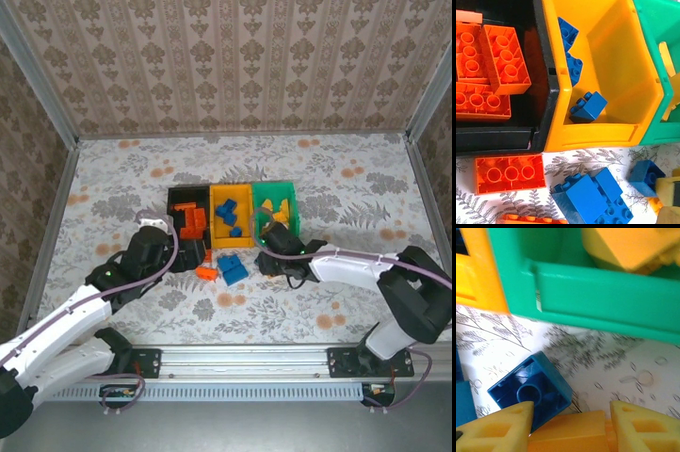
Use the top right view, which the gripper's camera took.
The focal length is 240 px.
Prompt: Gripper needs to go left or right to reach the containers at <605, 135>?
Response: Right

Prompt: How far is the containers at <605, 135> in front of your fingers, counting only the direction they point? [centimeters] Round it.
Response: About 15 cm

